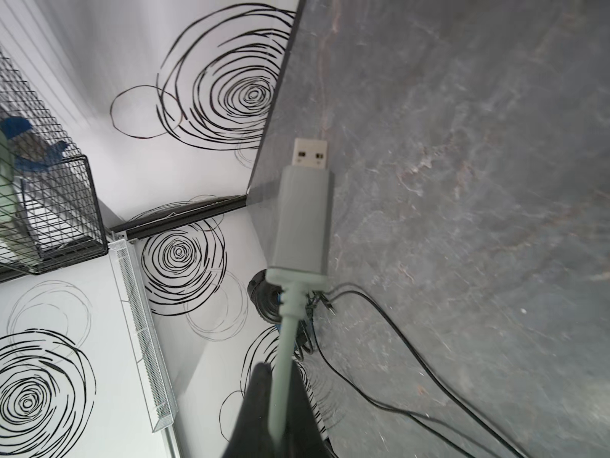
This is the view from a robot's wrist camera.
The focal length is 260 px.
The distance between the lens and the surface at (358,243) is 34.2 cm.
The z-distance from the camera to the surface at (562,225) is 16.6 cm.
In camera coordinates, the black headphones at (265,301) have a depth of 54.7 cm.
From the lens, the surface at (444,297) is about 25.0 cm away.
The camera depth at the surface at (345,39) is 26.1 cm.
